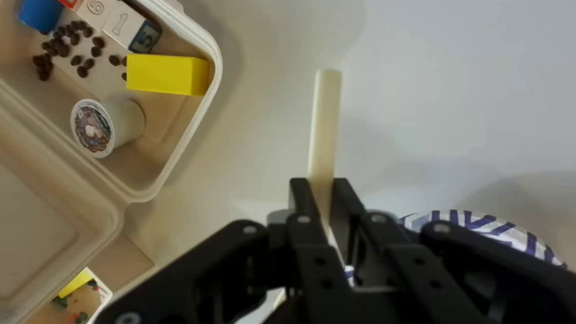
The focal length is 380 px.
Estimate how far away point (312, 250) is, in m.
0.102
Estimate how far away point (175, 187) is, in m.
0.359
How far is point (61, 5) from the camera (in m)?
0.362
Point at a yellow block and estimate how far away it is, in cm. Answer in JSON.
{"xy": [160, 73], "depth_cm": 30.8}
